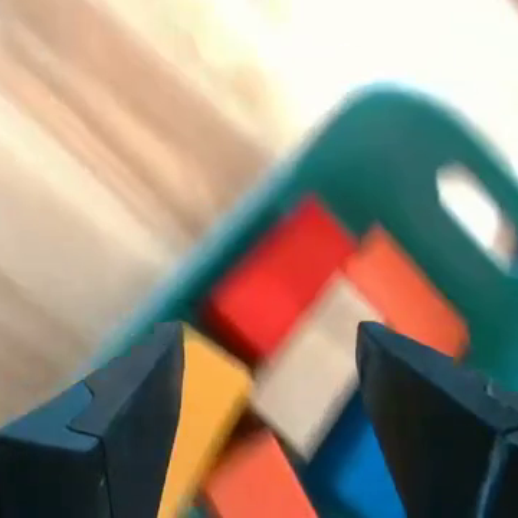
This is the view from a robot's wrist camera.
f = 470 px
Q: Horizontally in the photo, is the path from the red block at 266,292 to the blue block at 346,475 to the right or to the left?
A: right
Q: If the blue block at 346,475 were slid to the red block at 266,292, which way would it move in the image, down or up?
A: up
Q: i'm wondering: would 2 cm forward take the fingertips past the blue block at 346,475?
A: no
